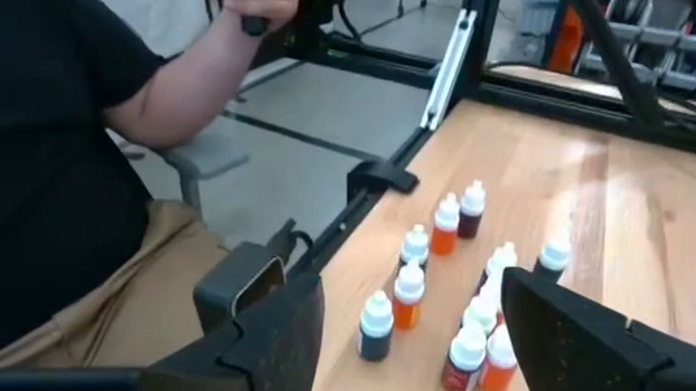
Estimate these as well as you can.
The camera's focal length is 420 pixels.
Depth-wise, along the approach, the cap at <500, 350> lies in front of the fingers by 8.0cm.
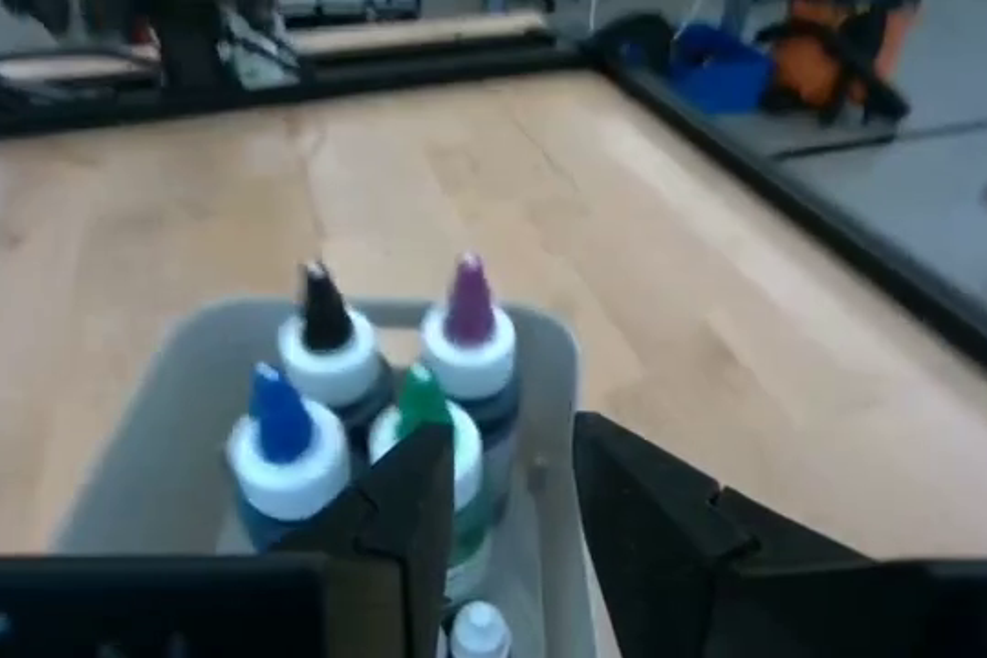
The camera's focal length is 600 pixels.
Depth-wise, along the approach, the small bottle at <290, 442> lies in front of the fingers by 2.9cm.
